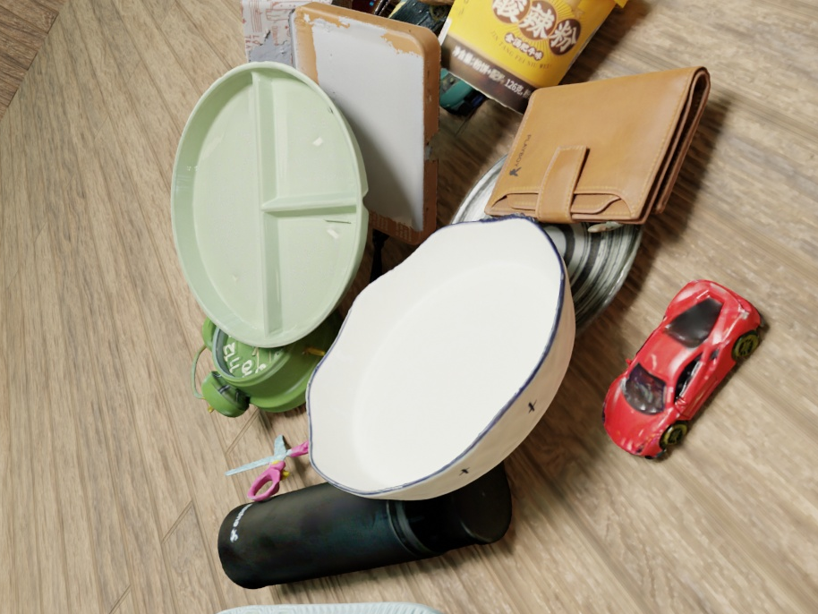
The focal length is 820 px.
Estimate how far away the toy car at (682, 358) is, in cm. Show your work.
Opposite edges: (738, 294), (617, 446)
Actual size ~ 10.8 cm
Size in pixels = sqrt((738 - 617)**2 + (446 - 294)**2) = 194 px
Depth = focal length * actual size / size in pixels = 820 * 10.8 / 194 = 45.6 cm
